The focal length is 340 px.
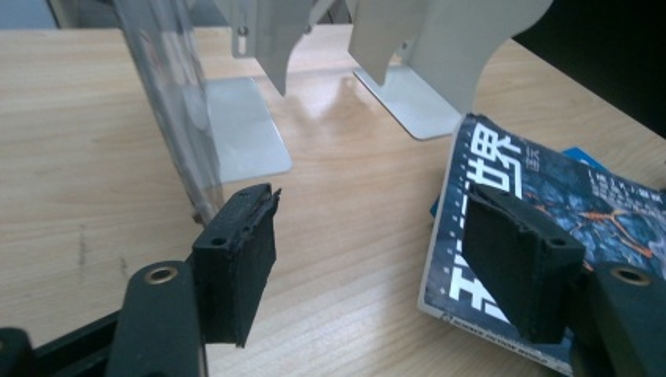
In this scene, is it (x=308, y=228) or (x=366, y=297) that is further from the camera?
(x=308, y=228)

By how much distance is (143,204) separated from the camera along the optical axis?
0.760 feet

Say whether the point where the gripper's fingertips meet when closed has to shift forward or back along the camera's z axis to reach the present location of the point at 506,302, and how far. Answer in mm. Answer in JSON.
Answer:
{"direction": "back", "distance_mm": 33}

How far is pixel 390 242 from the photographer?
25.3cm

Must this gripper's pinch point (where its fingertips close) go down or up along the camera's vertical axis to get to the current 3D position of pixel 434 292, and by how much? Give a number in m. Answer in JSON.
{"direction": "down", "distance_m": 0.047}

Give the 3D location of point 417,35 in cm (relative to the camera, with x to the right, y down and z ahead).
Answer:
(10.5, -18.9, 41.9)

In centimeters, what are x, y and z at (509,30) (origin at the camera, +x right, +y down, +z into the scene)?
(16.8, -14.9, 31.9)

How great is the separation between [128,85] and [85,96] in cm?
3.5

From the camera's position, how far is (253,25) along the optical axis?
31.2 centimetres

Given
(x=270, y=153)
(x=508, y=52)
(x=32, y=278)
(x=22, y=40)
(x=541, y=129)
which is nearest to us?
(x=32, y=278)

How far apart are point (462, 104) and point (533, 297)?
0.352 m

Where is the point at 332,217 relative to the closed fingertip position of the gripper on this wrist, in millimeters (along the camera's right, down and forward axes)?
(-11, 16, 145)

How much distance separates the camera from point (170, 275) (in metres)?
0.066

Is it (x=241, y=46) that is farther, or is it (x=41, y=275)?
(x=241, y=46)

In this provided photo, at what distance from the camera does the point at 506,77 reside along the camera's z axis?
49.7 centimetres

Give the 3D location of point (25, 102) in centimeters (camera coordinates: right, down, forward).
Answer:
(-24.6, -6.8, 27.1)

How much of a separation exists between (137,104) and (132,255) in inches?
6.07

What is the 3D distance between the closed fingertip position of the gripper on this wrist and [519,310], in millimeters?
53

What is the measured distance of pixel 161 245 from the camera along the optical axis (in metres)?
0.215

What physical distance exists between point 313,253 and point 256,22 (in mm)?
217

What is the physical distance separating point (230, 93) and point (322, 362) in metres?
0.254

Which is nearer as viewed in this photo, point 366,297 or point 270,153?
point 366,297

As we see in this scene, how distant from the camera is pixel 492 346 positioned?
214 mm

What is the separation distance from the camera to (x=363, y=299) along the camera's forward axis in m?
0.219

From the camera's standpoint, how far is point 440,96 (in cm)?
40.9

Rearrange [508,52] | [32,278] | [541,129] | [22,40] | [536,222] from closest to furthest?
1. [536,222]
2. [32,278]
3. [22,40]
4. [541,129]
5. [508,52]

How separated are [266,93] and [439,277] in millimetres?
252
